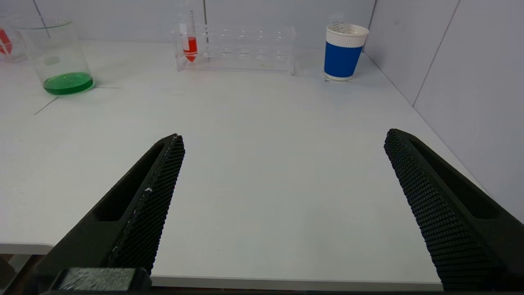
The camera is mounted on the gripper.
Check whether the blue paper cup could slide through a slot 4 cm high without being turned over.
no

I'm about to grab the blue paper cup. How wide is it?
approximately 6.4 cm

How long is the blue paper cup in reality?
approximately 10.9 cm

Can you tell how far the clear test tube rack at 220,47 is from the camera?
approximately 55.3 cm

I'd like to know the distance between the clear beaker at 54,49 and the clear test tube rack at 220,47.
approximately 28.0 cm

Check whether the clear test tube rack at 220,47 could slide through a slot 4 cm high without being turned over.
no

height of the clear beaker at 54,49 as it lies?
approximately 10.5 cm

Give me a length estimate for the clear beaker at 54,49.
approximately 13.0 cm

